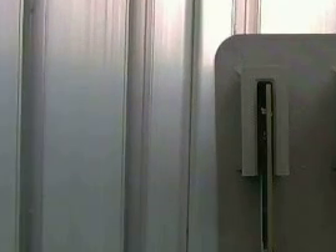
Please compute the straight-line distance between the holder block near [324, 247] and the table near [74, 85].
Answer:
11.1 centimetres
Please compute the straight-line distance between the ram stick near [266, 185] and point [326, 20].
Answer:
6.9 centimetres
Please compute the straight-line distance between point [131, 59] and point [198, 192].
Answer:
5.7 centimetres
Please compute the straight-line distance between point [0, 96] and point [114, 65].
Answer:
4.5 centimetres
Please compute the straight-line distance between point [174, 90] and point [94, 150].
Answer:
3.8 centimetres
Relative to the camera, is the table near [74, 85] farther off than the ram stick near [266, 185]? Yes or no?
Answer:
yes
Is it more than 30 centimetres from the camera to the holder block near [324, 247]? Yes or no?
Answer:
no
